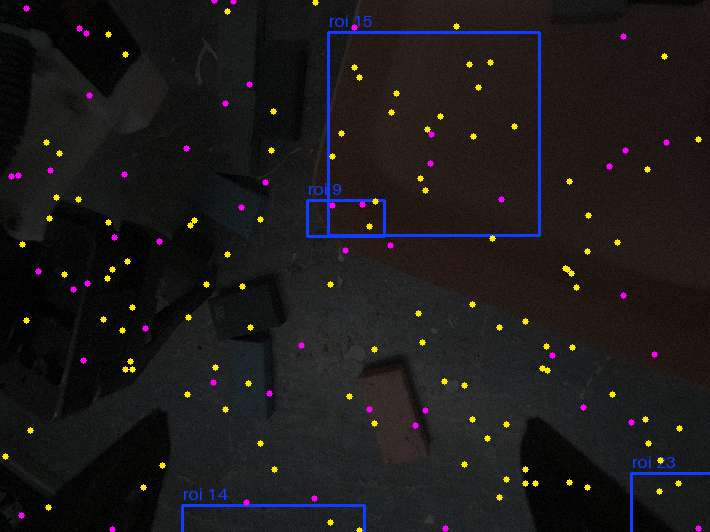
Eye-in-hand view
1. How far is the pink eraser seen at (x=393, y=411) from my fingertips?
10.1 centimeters.
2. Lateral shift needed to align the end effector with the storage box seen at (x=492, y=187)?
Right: 6.6 centimeters.
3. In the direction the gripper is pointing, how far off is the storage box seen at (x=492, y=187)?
9.9 centimeters.
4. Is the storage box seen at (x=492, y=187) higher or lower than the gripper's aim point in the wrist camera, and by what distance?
Up: 2.9 centimeters.
